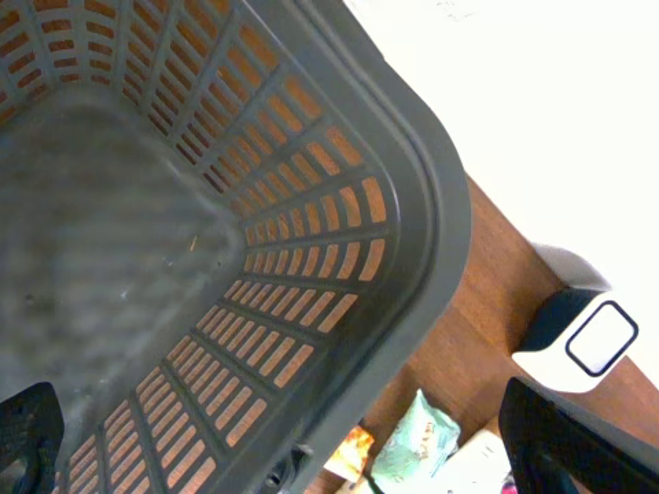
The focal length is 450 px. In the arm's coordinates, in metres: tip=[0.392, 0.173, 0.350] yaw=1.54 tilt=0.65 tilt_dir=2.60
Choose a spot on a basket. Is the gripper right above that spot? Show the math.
Basket: pixel (420, 206)
Spot straight below the gripper: (154, 317)
Error right in the image ≈ 0.104 m
Error up in the image ≈ 0.066 m
Image right, in the arm's axes = (cos(yaw), sin(yaw)) = (cos(1.54), sin(1.54)) = (0.031, 1.000)
Image up, in the arm's axes = (-sin(yaw), cos(yaw)) = (-1.000, 0.031)
Move = error right * image right + error up * image up = 0.104 * (0.031, 1.000) + 0.066 * (-1.000, 0.031) = (-0.063, 0.106) m
New position = tip + move = (0.392, 0.173) + (-0.063, 0.106) = (0.329, 0.279) m
Length of the move = sqrt((-0.063)^2 + 0.106^2) = 0.123 m
Lined up (within 0.02 m)? 0.123 >= 0.02, so no
